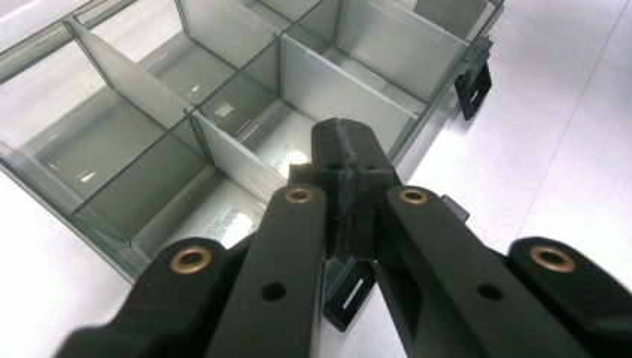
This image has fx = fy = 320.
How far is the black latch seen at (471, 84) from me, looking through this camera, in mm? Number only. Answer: 154
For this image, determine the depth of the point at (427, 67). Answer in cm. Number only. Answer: 15.6
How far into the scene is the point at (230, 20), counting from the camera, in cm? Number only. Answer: 14.2
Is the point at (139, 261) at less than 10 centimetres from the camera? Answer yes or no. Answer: no
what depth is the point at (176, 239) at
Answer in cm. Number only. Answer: 13.2
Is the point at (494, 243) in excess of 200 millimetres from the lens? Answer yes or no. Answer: no
